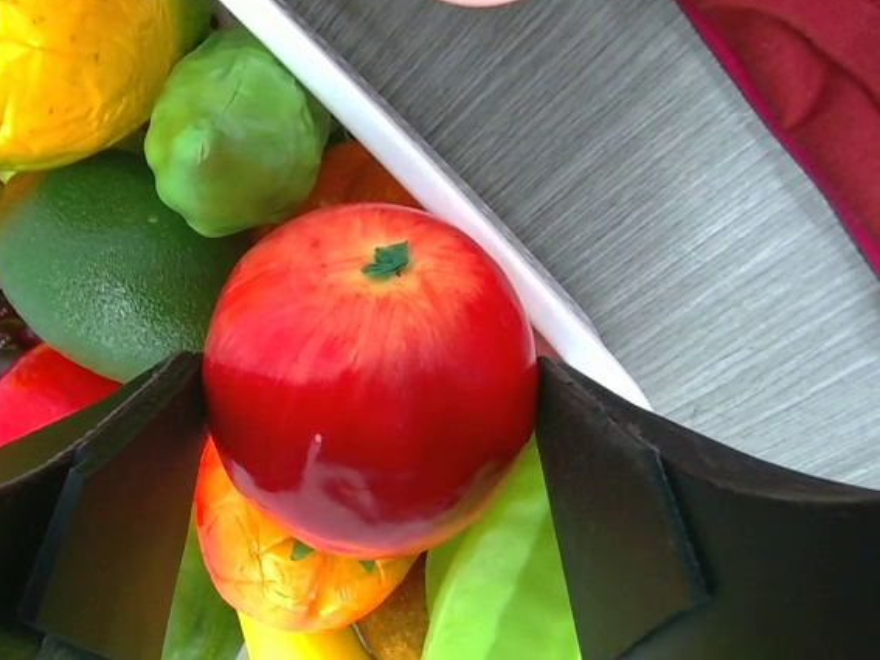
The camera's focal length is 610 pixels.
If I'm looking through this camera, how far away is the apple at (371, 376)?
approx. 11.0 centimeters
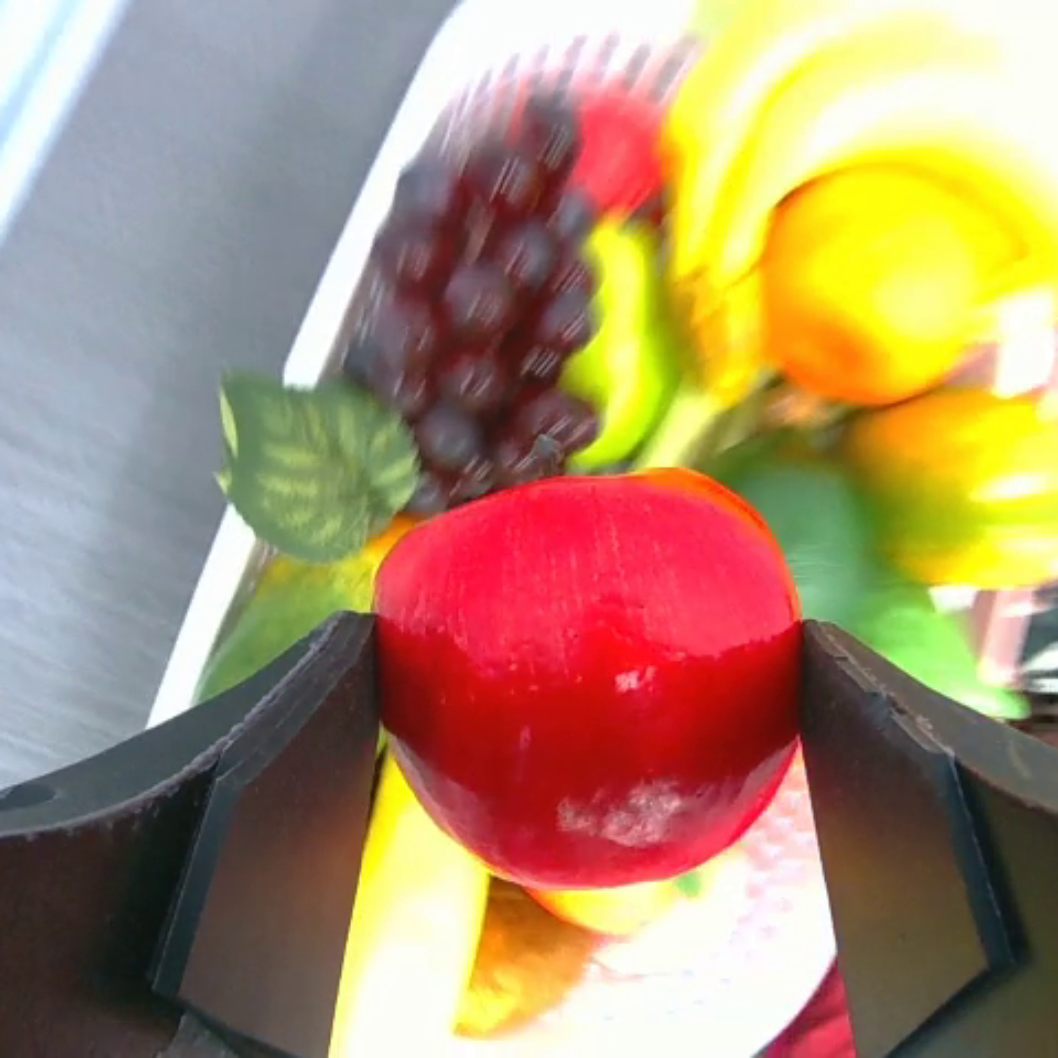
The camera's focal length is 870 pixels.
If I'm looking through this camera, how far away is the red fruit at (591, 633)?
approx. 12.3 centimeters
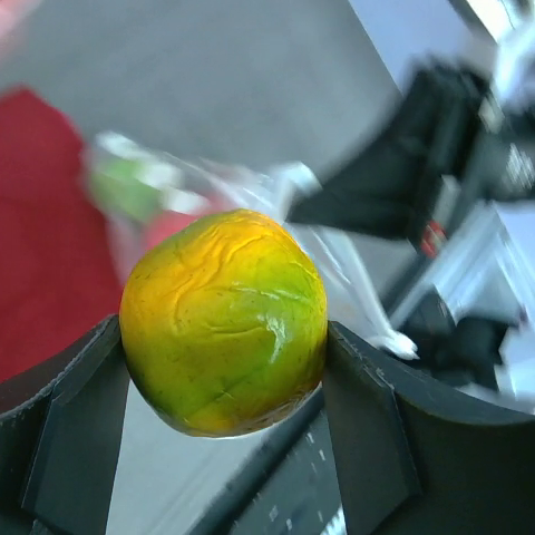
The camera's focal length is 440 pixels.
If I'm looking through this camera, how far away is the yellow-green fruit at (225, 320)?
approx. 10.7 centimeters
